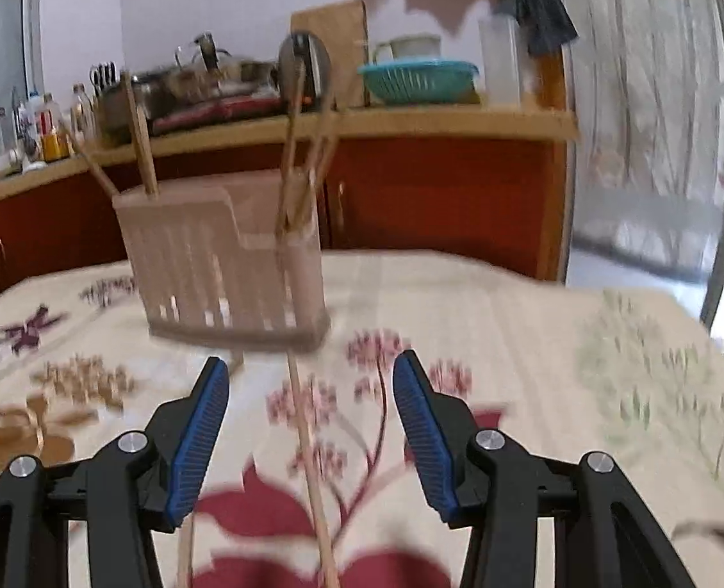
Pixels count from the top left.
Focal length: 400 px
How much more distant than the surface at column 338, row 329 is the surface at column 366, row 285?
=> 90 millimetres.
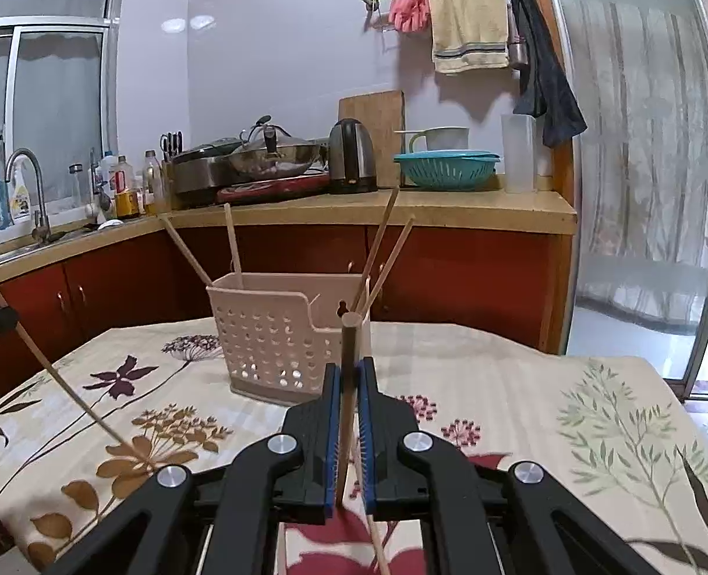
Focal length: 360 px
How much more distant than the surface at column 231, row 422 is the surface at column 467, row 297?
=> 283 millimetres.
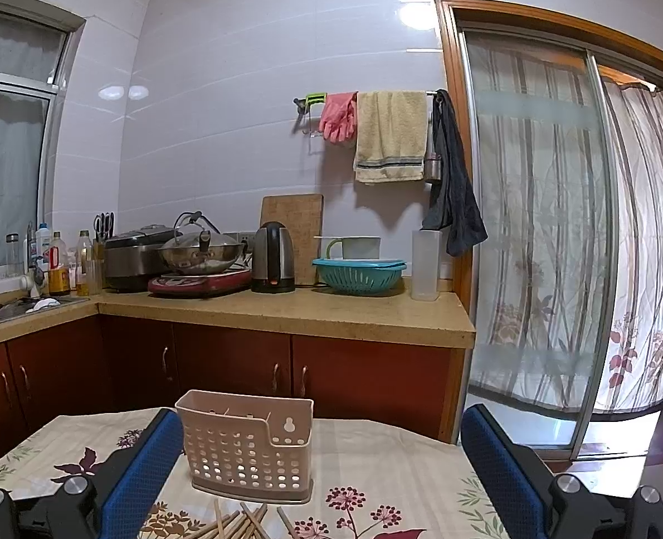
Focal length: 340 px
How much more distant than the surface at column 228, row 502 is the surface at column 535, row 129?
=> 869 millimetres.
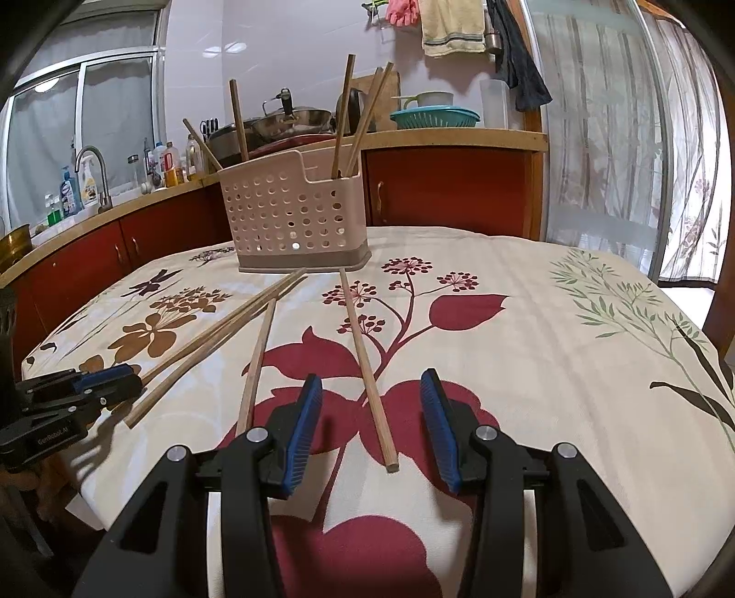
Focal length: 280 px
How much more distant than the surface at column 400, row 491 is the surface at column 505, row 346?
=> 76 millimetres.
